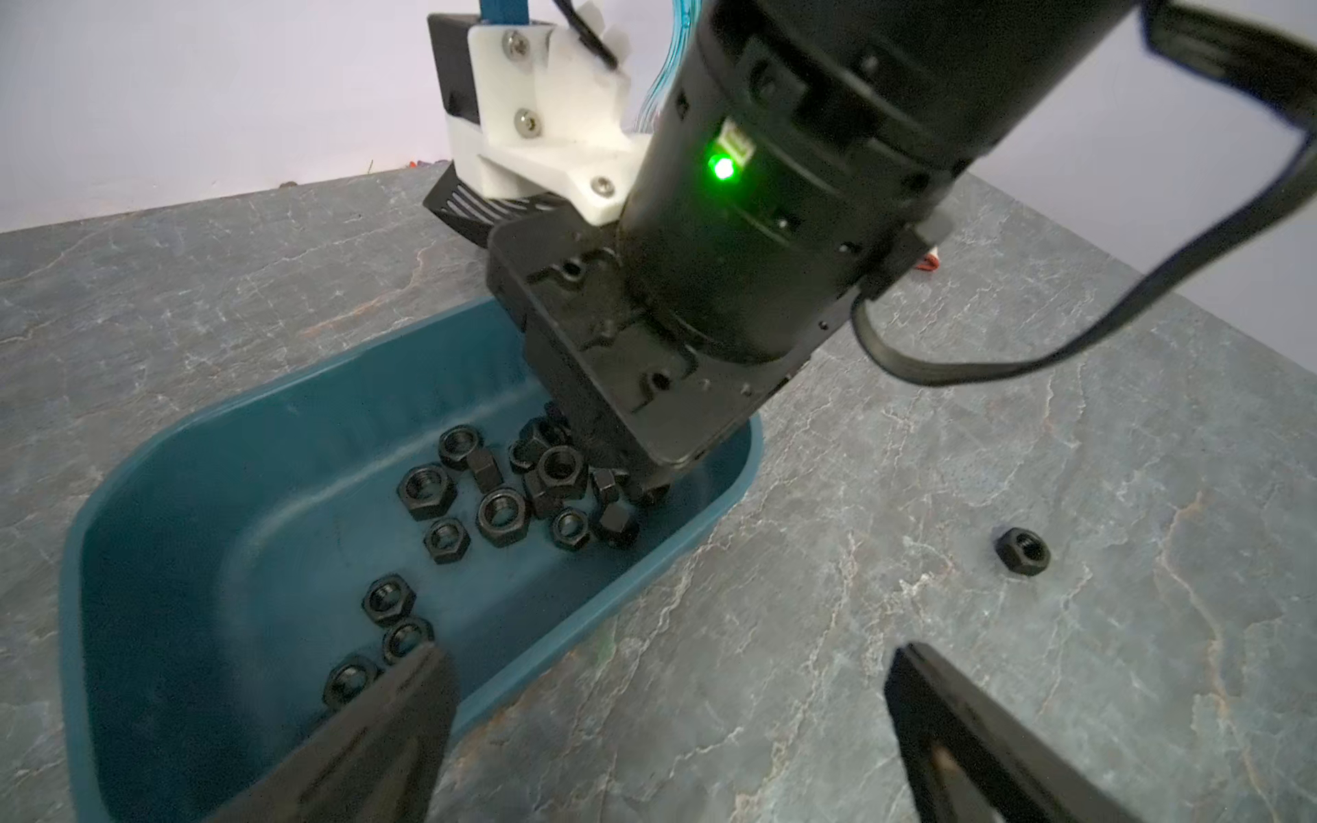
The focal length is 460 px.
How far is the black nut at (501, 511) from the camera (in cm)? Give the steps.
Real size ≈ 2.7 cm
Opposite edges: (497, 489), (507, 544)
Apparent size = √((507 − 497)² + (544 − 489)²) = 56 px
Depth = focal length × real size / apparent size = 460 × 2.7 / 56 = 22.2 cm
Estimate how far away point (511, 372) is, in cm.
28.1
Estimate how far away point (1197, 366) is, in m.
0.38
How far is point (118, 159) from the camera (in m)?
0.36
